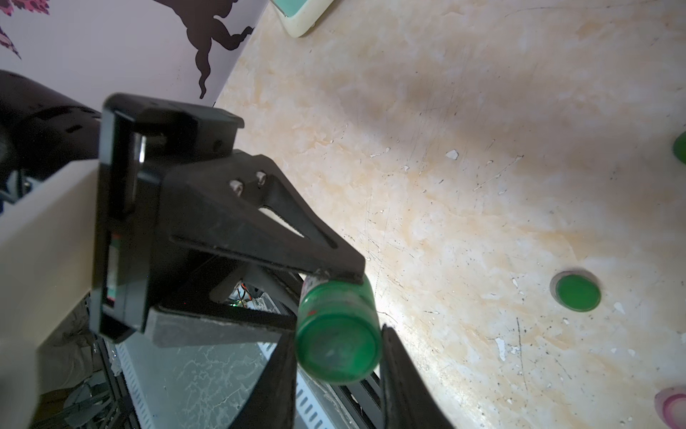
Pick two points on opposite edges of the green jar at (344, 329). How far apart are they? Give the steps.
Physical size ≈ 3.0 cm
Opposite edges: (295, 330), (379, 329)
Apparent size = sqrt((379 - 295)^2 + (330 - 329)^2) = 84 px
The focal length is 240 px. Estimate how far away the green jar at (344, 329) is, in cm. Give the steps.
Depth = focal length * physical size / apparent size = 240 * 3.0 / 84 = 8.6 cm
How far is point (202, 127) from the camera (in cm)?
9.8
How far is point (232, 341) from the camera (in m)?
0.103
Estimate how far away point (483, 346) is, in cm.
26.2
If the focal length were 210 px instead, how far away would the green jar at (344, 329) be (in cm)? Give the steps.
Depth = focal length * physical size / apparent size = 210 * 3.0 / 84 = 7.5 cm
